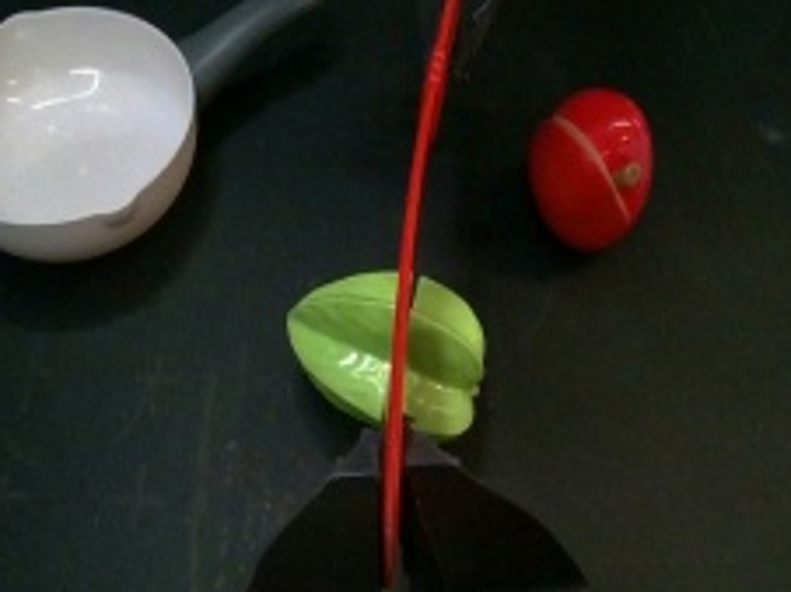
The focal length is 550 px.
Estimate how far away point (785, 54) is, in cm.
33.2
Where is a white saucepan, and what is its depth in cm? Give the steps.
Pixel: (57, 131)
Opposite edges: (118, 12), (149, 227)
Span in the image = √((149 - 118)² + (227 - 12)²) = 217 px
Actual span ≈ 9.8 cm
Depth = focal length · actual span / span in the image = 550 · 9.8 / 217 = 24.8 cm
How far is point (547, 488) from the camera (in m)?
0.215
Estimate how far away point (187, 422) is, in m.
0.221
